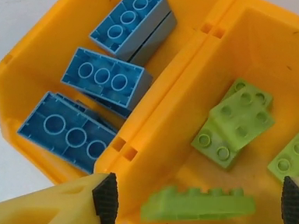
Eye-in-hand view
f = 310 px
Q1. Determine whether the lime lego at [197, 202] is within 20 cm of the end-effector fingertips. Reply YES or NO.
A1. YES

